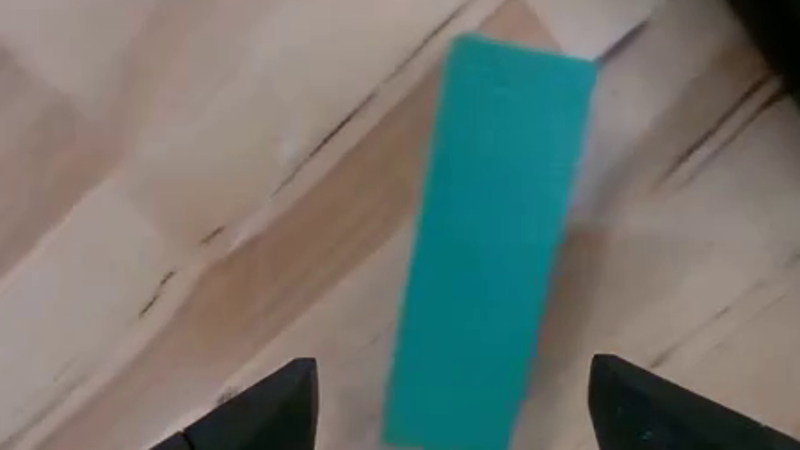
- Give me the side offset to the green block at <489, 242>, measured from the fingertips. In millimeters, please. No need to be exact.
- right: 4 mm
- Does pointing the jaws straight at the green block at <489, 242> require an upward or a downward shift in the gripper camera image?
- up
